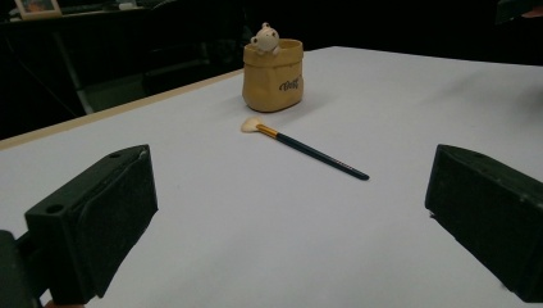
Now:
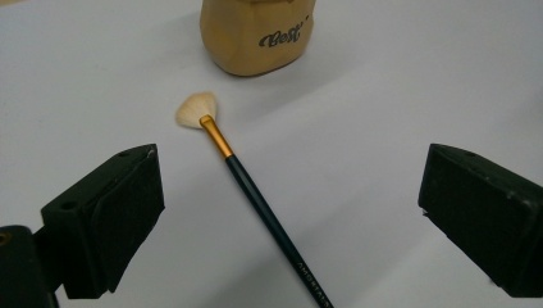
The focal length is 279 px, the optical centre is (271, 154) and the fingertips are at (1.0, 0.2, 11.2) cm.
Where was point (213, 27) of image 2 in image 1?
[253, 87]
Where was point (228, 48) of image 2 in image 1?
[262, 94]
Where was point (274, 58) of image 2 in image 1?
[287, 98]
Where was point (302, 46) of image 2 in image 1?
[300, 94]
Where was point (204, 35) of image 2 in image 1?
[245, 96]
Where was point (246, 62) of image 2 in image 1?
[273, 100]
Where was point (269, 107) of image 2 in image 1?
[290, 119]
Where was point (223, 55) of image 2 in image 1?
[259, 101]
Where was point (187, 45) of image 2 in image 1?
[236, 107]
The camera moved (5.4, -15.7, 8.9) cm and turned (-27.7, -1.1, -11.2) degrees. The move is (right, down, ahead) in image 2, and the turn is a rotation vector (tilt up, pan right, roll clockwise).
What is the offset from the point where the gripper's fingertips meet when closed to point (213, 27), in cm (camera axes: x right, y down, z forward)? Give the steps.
In image 1: (253, 87)
Lens distortion: small
Corrected for the turn = (253, 87) rotated by (27.7, 1.1, 11.2) degrees = (287, -92)
Disparity in y = -92 − 27 = -119 px
Pixels from centre = -92 − 154 = -246 px
Depth = (focal length × move down − pixels from centre × move ahead) ÷ disparity = (279 × (-15.7) − (-246) × 8.9) ÷ (-119) = (-4380.3 − (-2189.4)) ÷ (-119) = -2190.9 ÷ (-119) = 18.4 cm
Right of the camera = (x − centre x) × depth ÷ focal length = (213 − 271) × 18.4 ÷ 279 = -3.8 cm
Down from the camera = (y − centre y) × depth ÷ focal length = (27 − 154) × 18.4 ÷ 279 = -8.4 cm
From the fingertips = (right, down, depth) − fingertips = (-3.8, -8.4, 18.4) − (1.0, 0.2, 11.2) = (-4.8, -8.6, 7.2) cm
Is that point where the fingertips would close? no
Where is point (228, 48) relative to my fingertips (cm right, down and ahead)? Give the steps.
In image 1: (262, 94)
Lens distortion: small
Corrected for the turn = (262, 94) rotated by (27.7, 1.1, 11.2) degrees = (297, -78)
Disparity in y = -78 − 48 = -126 px
Pixels from centre = -78 − 154 = -232 px
Depth = (focal length × move down − pixels from centre × move ahead) ÷ disparity = (279 × (-15.7) − (-232) × 8.9) ÷ (-126) = (-4380.3 − (-2064.8)) ÷ (-126) = -2315.5 ÷ (-126) = 18.4 cm
Right of the camera = (x − centre x) × depth ÷ focal length = (228 − 271) × 18.4 ÷ 279 = -2.8 cm
Down from the camera = (y − centre y) × depth ÷ focal length = (48 − 154) × 18.4 ÷ 279 = -7.0 cm
From the fingertips = (right, down, depth) − fingertips = (-2.8, -7.0, 18.4) − (1.0, 0.2, 11.2) = (-3.8, -7.2, 7.2) cm
Is that point where the fingertips would close? no
